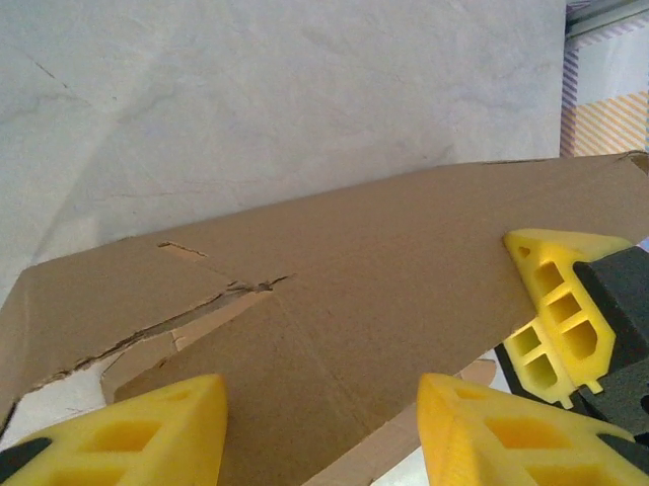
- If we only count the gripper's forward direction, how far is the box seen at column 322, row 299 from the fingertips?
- 3.9 cm along the approach axis.
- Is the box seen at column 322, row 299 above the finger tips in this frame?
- Yes.
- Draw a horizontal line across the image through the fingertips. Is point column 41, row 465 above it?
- No.
